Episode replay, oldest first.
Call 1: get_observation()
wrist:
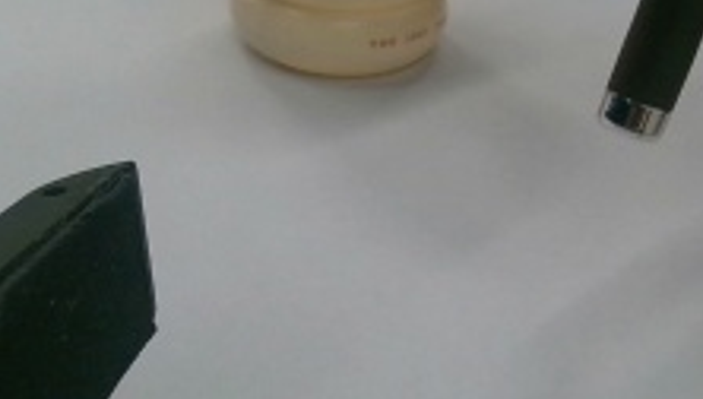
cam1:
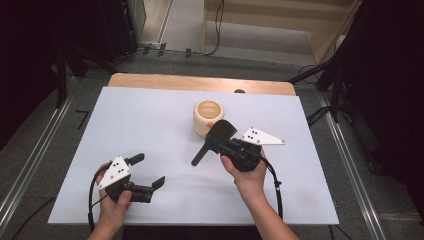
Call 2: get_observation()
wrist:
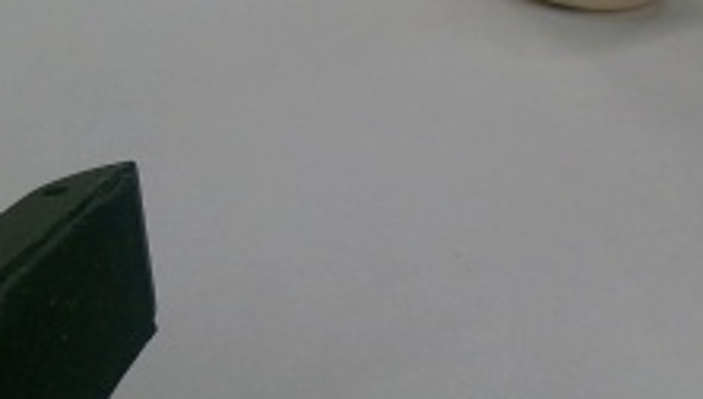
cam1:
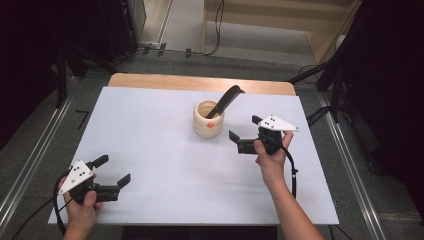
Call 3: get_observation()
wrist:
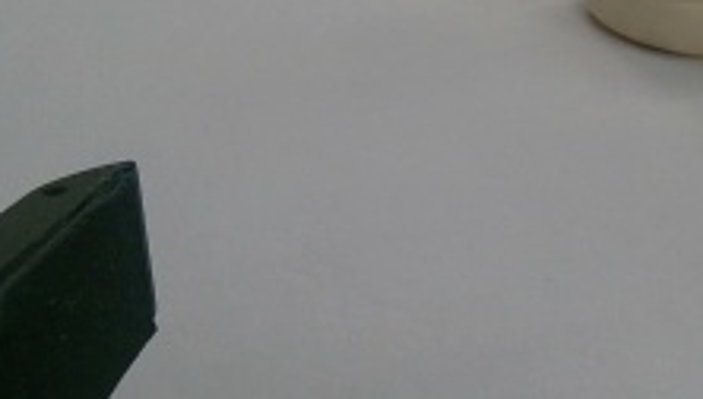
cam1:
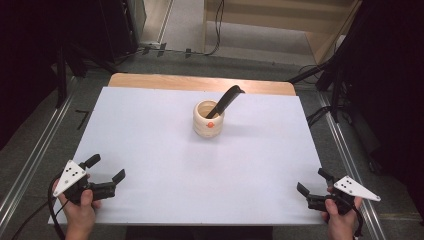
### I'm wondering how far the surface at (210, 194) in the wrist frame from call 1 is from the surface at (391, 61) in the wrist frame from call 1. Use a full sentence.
Measured point to point, the surface at (391, 61) in the wrist frame from call 1 and the surface at (210, 194) in the wrist frame from call 1 are 4.1 inches apart.

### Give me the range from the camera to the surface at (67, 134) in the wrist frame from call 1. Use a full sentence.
The z-distance from the camera to the surface at (67, 134) in the wrist frame from call 1 is 10.8 inches.

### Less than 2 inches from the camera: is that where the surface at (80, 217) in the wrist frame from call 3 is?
No

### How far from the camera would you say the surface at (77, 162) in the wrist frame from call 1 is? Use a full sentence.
The surface at (77, 162) in the wrist frame from call 1 has a depth from the camera of 10.2 inches.

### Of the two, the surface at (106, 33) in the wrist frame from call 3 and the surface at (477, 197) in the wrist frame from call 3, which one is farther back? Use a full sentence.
Measured from the camera, the farther of the surface at (106, 33) in the wrist frame from call 3 and the surface at (477, 197) in the wrist frame from call 3 is the surface at (106, 33) in the wrist frame from call 3.

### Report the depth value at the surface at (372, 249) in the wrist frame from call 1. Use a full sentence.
Measured from the camera, the surface at (372, 249) in the wrist frame from call 1 is 9.1 inches away.

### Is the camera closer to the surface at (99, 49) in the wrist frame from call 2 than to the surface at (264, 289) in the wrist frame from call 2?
No

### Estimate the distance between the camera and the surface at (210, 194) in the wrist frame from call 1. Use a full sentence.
Along the camera's viewing axis, the surface at (210, 194) in the wrist frame from call 1 is 9.8 inches out.

